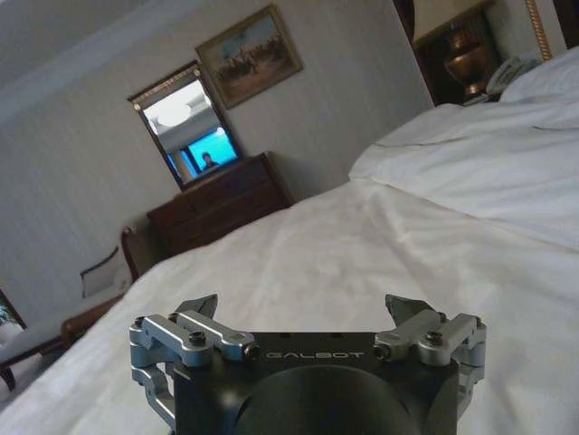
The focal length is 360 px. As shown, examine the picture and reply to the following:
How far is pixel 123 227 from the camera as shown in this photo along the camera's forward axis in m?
2.847

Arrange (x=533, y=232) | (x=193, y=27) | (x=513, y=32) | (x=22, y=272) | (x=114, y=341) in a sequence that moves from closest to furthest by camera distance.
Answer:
1. (x=533, y=232)
2. (x=114, y=341)
3. (x=513, y=32)
4. (x=193, y=27)
5. (x=22, y=272)

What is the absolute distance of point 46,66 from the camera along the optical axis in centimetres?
318.7

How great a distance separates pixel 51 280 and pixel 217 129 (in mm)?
2426

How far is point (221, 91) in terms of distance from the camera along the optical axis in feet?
10.778

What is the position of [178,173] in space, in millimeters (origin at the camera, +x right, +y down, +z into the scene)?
(-1027, -453, 3431)

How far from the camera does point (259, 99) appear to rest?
3.294m

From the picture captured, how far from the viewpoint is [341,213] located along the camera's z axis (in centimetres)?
92.4

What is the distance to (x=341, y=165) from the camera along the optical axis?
11.147 feet

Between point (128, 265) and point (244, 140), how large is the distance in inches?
60.10

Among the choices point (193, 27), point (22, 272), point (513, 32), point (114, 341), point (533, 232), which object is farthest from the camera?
point (22, 272)

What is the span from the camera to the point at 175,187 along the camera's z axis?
11.471 feet

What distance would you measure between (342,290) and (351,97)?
9.958ft

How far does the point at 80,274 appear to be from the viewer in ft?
12.246

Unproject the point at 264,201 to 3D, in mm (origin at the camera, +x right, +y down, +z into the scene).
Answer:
(-171, -158, 2996)

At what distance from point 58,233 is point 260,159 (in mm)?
2350

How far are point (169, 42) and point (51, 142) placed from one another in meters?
1.527

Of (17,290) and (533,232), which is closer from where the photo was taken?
(533,232)

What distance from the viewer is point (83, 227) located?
11.898 ft

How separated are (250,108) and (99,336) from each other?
273.5cm

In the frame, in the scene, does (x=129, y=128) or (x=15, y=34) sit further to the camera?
(x=129, y=128)

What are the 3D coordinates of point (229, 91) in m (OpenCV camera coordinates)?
(-0.515, -1.190, 3.283)

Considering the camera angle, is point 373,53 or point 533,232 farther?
point 373,53
